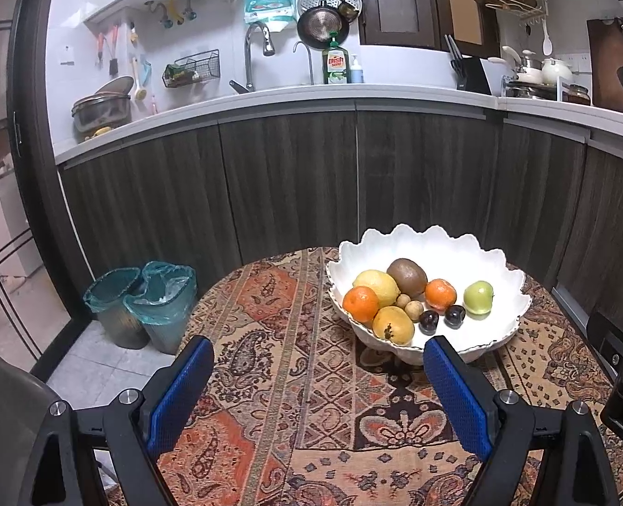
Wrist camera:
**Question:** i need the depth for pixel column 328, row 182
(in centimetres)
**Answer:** 82.9 centimetres.

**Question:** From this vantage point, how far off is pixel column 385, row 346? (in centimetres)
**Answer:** 28.1 centimetres.

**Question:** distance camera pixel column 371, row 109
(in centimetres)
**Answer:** 71.1 centimetres.

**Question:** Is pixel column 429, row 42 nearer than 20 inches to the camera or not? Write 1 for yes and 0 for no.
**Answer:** 0

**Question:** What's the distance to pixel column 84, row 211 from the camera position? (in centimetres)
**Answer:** 94.7 centimetres.

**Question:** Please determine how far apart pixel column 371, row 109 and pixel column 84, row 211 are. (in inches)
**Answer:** 47.2 inches.

